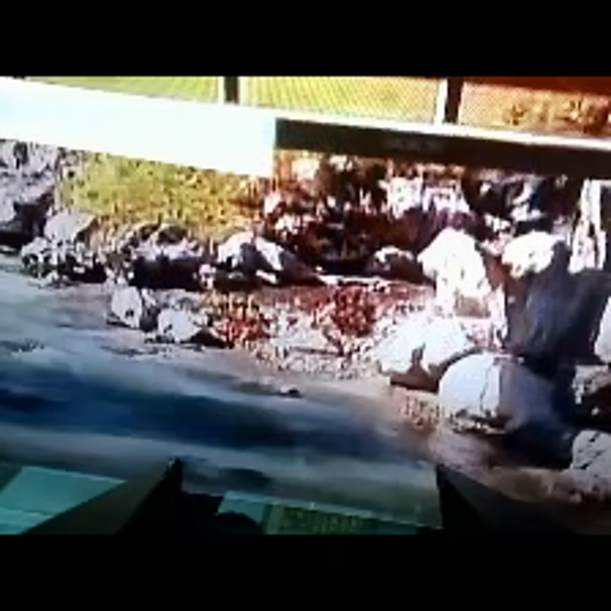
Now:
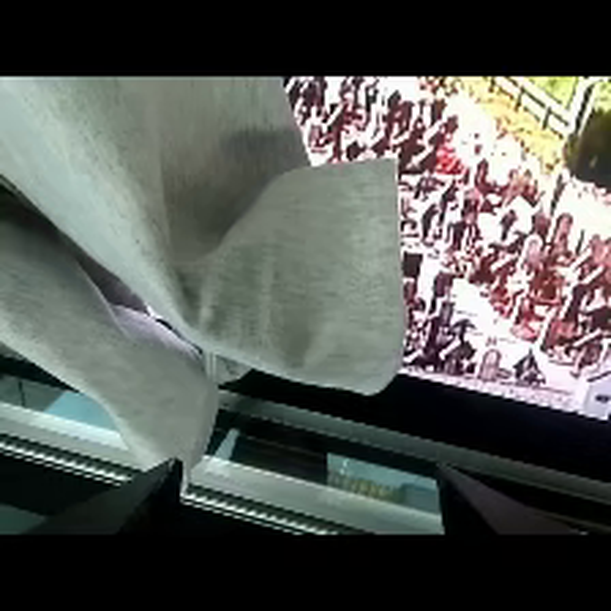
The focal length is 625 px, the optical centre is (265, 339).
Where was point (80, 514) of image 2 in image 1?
on the gripper
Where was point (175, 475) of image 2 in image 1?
on the gripper
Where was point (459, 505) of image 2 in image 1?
on the gripper
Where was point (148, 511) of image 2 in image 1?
on the gripper
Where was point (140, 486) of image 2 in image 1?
on the gripper
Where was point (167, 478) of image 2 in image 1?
on the gripper
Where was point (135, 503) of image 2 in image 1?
on the gripper
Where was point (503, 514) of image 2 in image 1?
on the gripper
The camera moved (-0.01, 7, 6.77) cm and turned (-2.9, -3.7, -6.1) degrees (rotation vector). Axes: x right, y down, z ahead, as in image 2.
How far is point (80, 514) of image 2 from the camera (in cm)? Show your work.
In image 1: it moves with the camera, so can't triangulate
Depth by eye ≈ 14.6 cm
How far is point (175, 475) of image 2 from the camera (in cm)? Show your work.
In image 1: it moves with the camera, so can't triangulate
Depth by eye ≈ 19.0 cm
